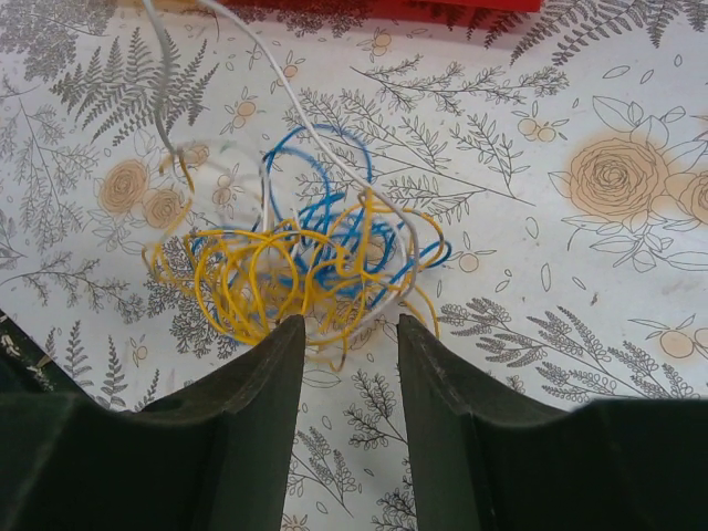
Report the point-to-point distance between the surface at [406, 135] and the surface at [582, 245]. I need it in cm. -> 11 centimeters
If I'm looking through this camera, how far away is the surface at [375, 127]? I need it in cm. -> 24 centimeters
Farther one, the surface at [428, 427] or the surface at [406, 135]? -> the surface at [406, 135]
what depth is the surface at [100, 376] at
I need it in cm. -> 25 centimeters
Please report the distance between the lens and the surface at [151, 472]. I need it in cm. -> 5 centimeters
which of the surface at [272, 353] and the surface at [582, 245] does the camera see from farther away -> the surface at [582, 245]
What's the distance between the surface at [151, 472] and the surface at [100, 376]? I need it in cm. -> 25 centimeters
